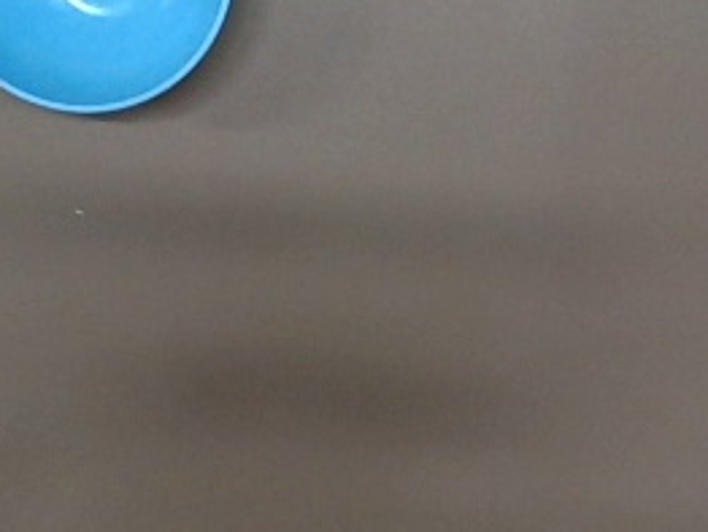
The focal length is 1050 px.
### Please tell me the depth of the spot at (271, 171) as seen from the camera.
0.525 m

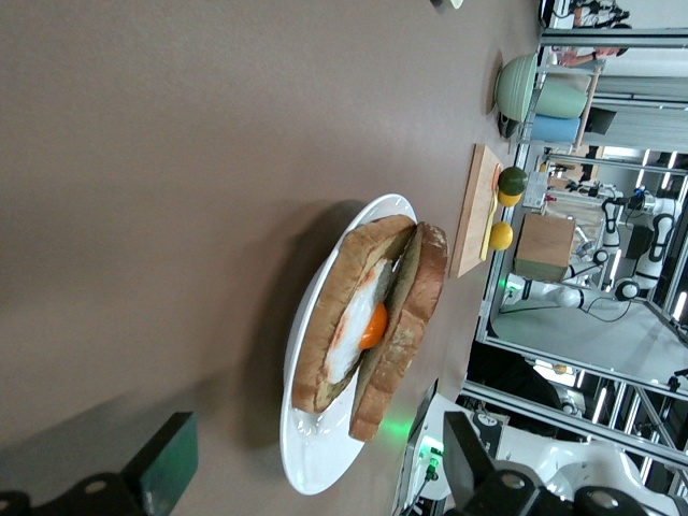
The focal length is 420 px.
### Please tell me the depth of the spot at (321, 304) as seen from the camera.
0.243 m

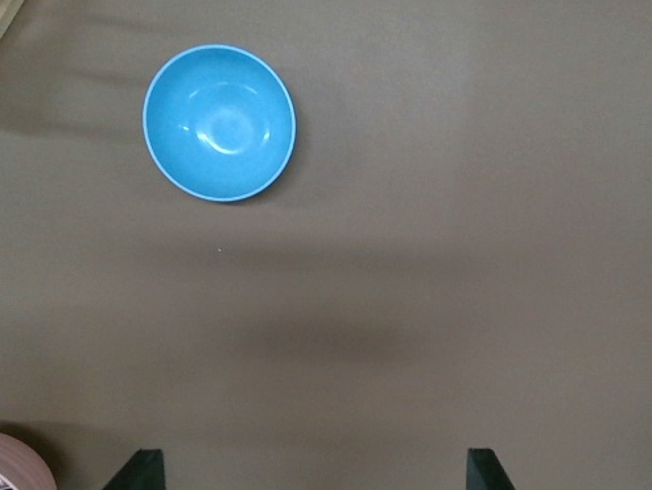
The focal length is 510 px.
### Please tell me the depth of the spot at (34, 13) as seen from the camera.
0.498 m

